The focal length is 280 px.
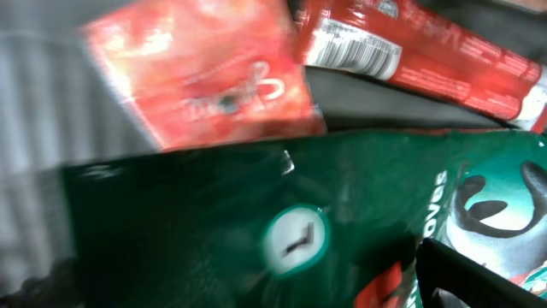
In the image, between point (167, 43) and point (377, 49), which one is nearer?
point (167, 43)

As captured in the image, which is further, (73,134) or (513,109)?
(513,109)

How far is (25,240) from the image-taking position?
123mm

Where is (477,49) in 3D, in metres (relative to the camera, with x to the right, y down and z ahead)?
(0.085, -0.044, 0.115)

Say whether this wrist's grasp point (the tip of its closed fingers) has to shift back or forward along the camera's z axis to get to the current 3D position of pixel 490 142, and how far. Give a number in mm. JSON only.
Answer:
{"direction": "forward", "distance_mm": 26}

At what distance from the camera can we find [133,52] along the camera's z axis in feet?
0.241

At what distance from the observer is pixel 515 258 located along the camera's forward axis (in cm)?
15.4

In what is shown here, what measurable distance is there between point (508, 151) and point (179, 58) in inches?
5.76

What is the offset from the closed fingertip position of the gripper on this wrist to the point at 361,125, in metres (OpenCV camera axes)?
(0.043, -0.048, 0.036)

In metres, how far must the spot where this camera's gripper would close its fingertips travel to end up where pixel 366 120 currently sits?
0.076

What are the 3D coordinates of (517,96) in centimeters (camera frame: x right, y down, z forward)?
(11.8, -2.8, 13.3)

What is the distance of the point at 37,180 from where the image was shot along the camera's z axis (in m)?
0.112

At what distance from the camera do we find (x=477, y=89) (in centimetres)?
12.5

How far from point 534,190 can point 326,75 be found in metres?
0.118

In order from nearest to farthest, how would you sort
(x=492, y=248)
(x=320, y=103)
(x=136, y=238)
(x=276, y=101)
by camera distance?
(x=136, y=238), (x=276, y=101), (x=320, y=103), (x=492, y=248)

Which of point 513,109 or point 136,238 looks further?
point 513,109

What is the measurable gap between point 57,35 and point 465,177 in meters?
0.166

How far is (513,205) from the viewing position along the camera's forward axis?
13.4cm

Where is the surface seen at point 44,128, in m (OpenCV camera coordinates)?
(-0.086, -0.010, 0.103)

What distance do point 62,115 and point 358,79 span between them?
0.118 m

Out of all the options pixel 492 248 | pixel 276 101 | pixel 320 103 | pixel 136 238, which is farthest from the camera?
pixel 492 248

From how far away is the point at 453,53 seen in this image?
0.113 m

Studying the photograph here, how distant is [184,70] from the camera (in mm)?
78

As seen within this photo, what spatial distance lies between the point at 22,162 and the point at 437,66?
17.1 centimetres

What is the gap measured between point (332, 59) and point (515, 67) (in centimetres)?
8.9

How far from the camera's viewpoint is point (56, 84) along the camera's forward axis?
0.318 feet

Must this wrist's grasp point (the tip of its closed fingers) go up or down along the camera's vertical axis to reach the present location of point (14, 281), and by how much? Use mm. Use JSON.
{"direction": "down", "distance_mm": 26}
